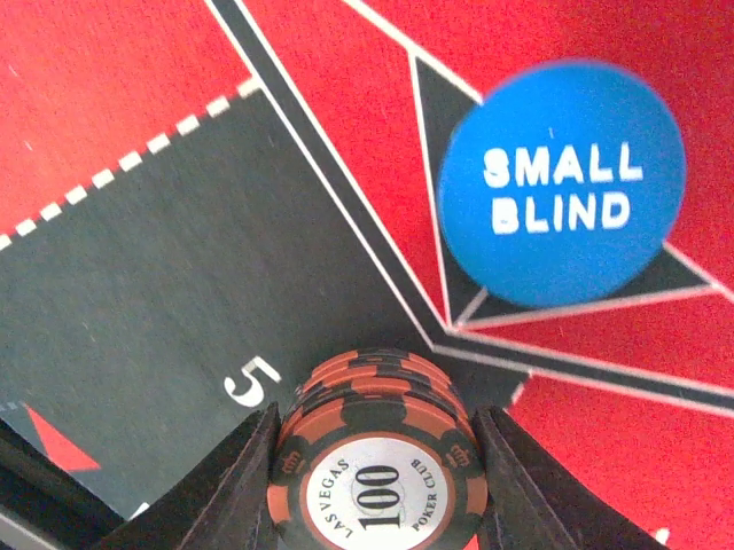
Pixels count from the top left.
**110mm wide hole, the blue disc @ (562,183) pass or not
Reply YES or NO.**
YES

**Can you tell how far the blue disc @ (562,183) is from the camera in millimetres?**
~89mm

